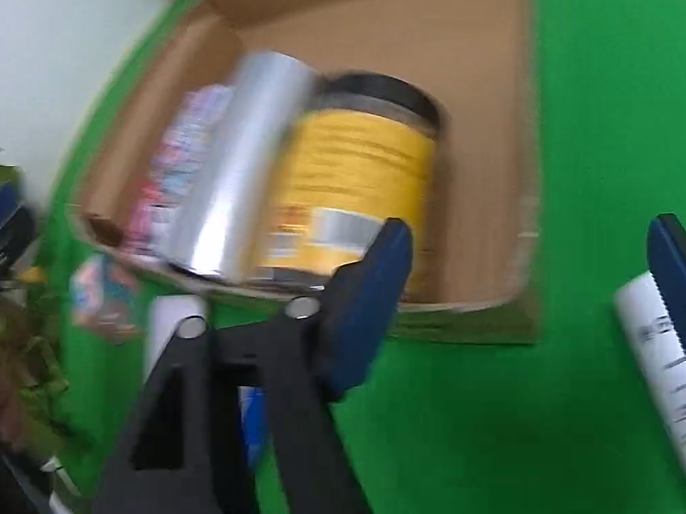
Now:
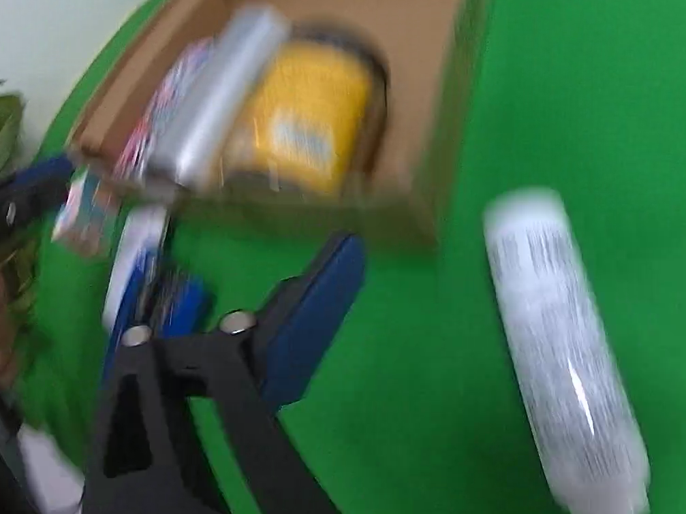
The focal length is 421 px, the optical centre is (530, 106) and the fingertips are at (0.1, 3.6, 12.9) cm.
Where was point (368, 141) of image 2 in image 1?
[435, 205]
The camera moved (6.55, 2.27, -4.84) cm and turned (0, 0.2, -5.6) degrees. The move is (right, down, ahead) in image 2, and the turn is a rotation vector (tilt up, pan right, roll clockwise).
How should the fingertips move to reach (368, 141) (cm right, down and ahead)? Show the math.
Same point in image 1: (435, 205)
Lens distortion: too large to triangulate
Depth ≈ 28.0 cm
Right of the camera ≈ -11.3 cm
Down from the camera ≈ 2.4 cm
Offset = (right, down, depth) - fingertips = (-11.3, 2.4, 28.0) - (0.1, 3.6, 12.9) = (-11.4, -1.2, 15.1) cm
If I closed now, would that point be between the fingertips? no
